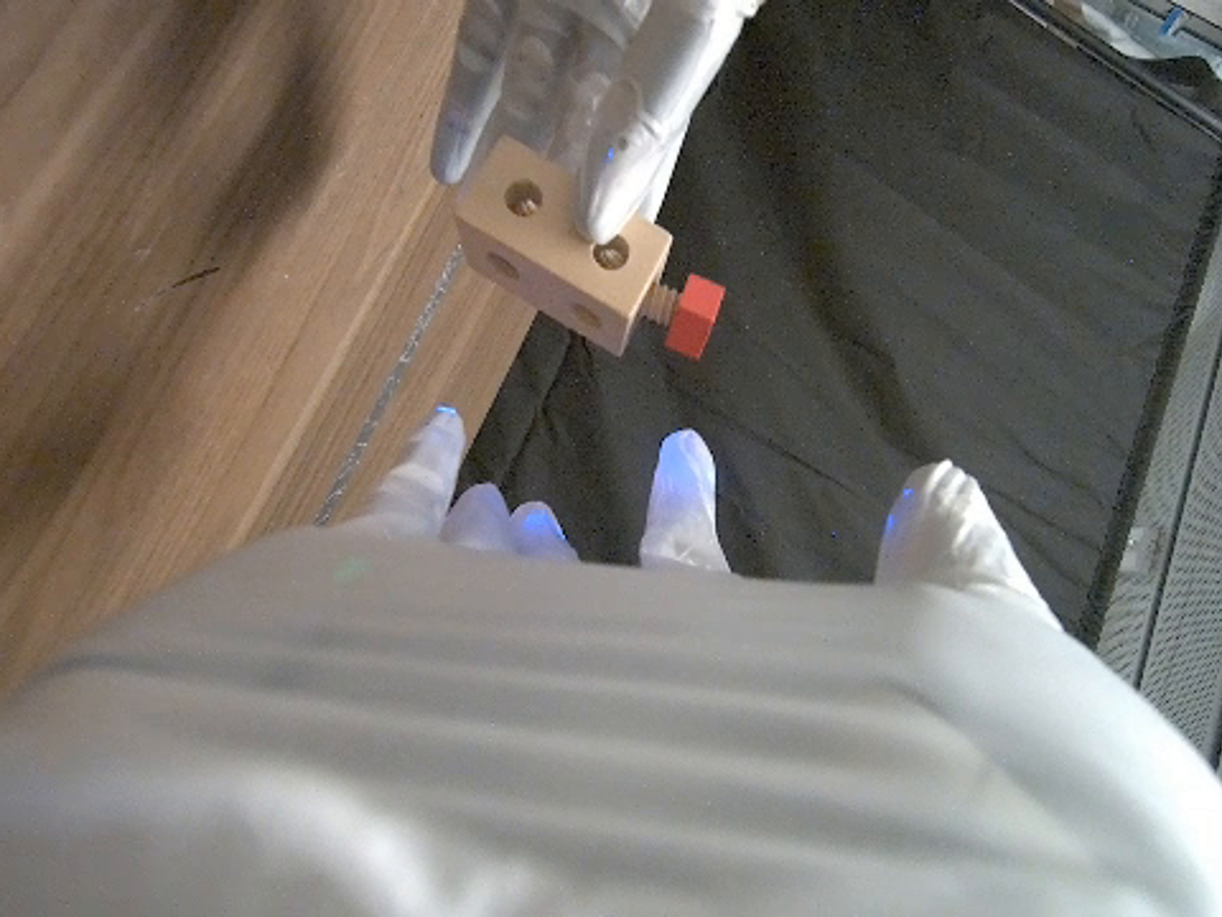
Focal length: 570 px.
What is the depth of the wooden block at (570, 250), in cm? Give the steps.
Real size: about 6.4 cm
Edge pixels: (467, 188), (645, 296)
Apparent size = sqrt((645 - 467)^2 + (296 - 188)^2) = 208 px
Distance = focal length * real size / apparent size = 570 * 6.4 / 208 = 17.5 cm
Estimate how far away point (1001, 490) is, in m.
0.74
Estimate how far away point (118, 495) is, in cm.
23.4
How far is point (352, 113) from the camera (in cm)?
26.8
